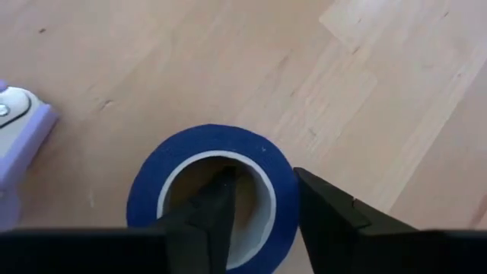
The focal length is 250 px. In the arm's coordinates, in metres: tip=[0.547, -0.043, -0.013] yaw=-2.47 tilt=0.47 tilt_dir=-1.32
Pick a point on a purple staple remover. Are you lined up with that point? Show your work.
Purple staple remover: at (27, 116)
Going straight down, the gripper lands at: (266, 178)
Gap right in the picture ≈ -0.084 m
Gap up in the picture ≈ 0.022 m
Picture right, in the arm's axes = (cos(yaw), sin(yaw)) = (cos(-2.47), sin(-2.47)) = (-0.783, -0.622)
Picture up, in the arm's axes = (-sin(yaw), cos(yaw)) = (0.622, -0.783)
Move = gap right * picture right + gap up * picture up = -0.084 * (-0.783, -0.622) + 0.022 * (0.622, -0.783) = (0.079, 0.035) m
New position = tip + move = (0.547, -0.043) + (0.079, 0.035) = (0.626, -0.008) m
Distance to move = sqrt(0.079^2 + 0.035^2) = 0.086 m
Lined up (within 0.02 m)? 0.086 >= 0.02, so no
